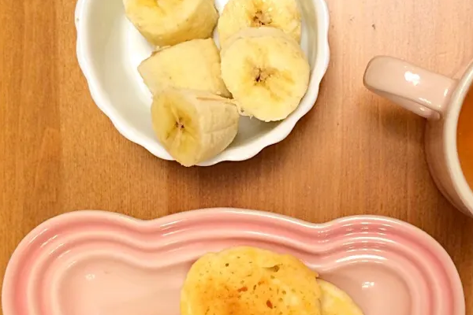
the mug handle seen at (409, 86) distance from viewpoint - 264mm
